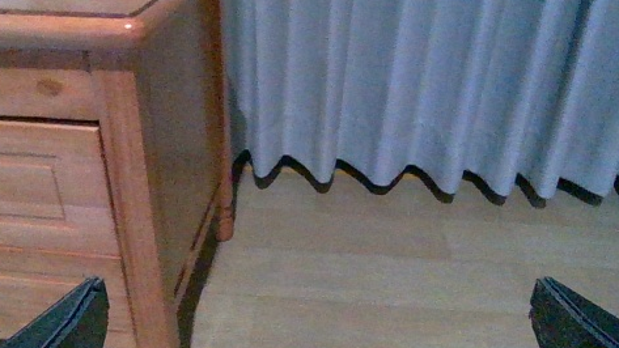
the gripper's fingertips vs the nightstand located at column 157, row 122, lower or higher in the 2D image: lower
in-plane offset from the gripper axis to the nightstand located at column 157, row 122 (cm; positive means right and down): (-11.7, 12.6)
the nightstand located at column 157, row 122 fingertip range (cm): 40.9
